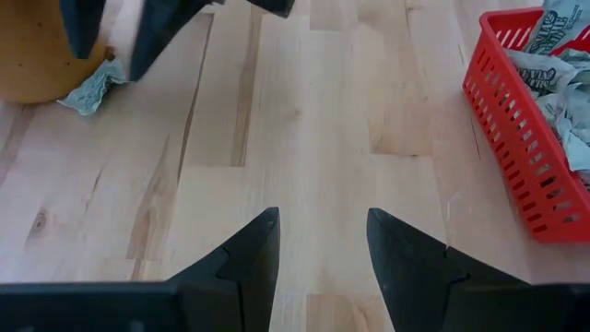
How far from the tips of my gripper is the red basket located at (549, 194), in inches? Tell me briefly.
5.5 inches away.
